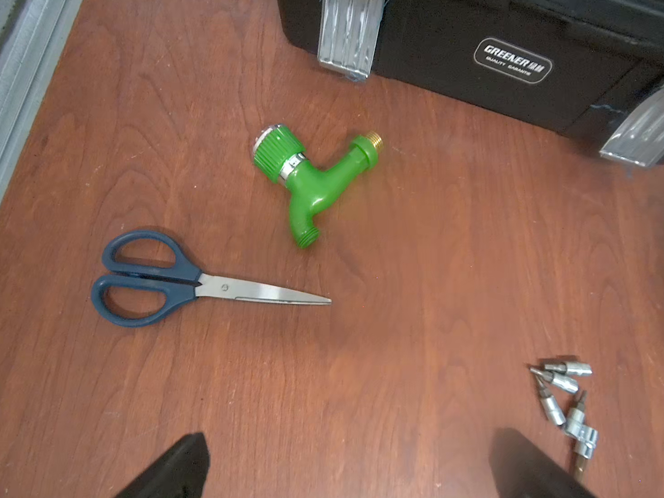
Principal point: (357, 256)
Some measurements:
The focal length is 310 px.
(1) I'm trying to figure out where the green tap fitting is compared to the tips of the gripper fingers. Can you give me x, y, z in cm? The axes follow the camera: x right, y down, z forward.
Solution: (-2.8, -10.9, 13.8)
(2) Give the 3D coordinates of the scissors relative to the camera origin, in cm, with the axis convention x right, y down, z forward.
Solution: (-12.6, 0.9, 22.6)
